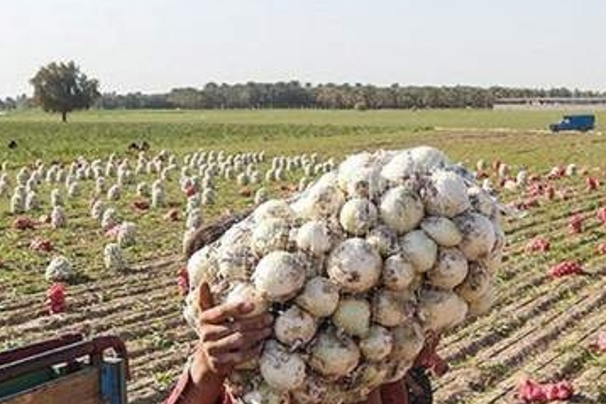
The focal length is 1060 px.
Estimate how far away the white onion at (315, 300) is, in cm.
315.4
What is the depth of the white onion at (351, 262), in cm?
314.6
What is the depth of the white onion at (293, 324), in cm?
314.6
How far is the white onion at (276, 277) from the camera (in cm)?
313.7
